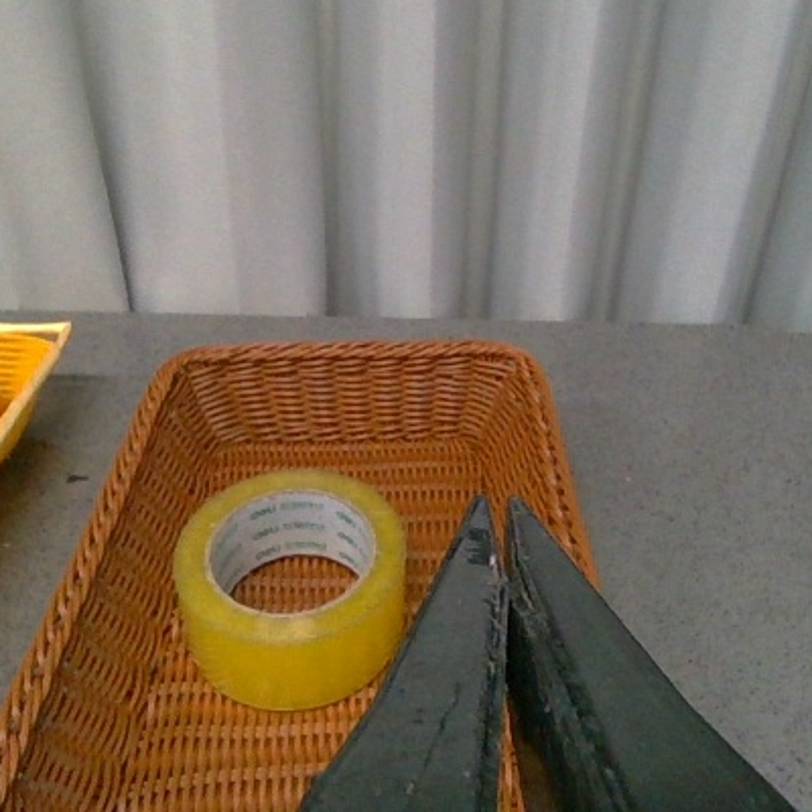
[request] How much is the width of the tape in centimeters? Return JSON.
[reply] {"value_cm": 10.0}
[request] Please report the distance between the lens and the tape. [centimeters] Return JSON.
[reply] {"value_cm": 34.1}
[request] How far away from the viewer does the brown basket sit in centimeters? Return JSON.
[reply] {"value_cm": 34.5}
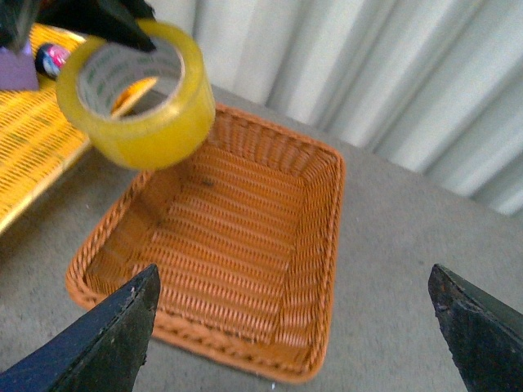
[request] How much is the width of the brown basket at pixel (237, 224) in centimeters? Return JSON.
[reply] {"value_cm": 23.7}
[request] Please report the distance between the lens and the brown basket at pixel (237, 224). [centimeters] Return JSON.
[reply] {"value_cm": 42.0}
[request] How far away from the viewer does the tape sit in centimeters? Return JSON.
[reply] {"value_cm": 22.5}
